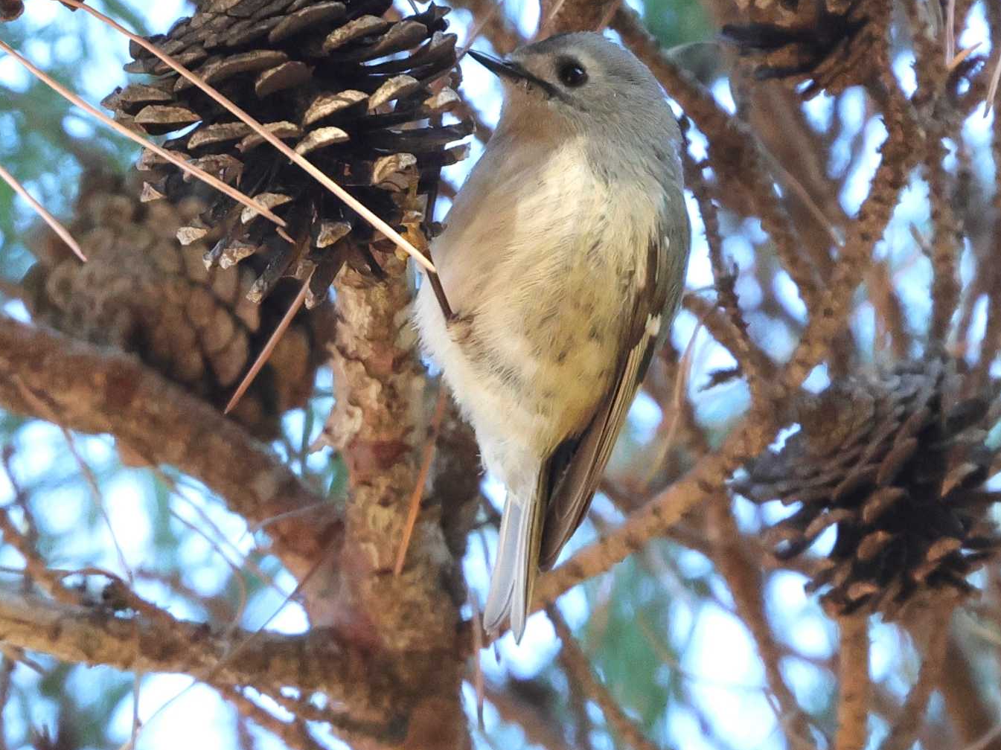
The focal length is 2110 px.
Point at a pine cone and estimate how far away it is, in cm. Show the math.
Pixel: (312, 107)
Edge pixels: (180, 232), (440, 7)
Size in pixels = sqrt((440 - 180)^2 + (232 - 7)^2) = 344 px
Actual size: about 4.2 cm
Depth = focal length * actual size / size in pixels = 2110 * 4.2 / 344 = 25.8 cm
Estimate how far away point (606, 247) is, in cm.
36.1
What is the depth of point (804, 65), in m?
0.33
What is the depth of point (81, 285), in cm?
39.1
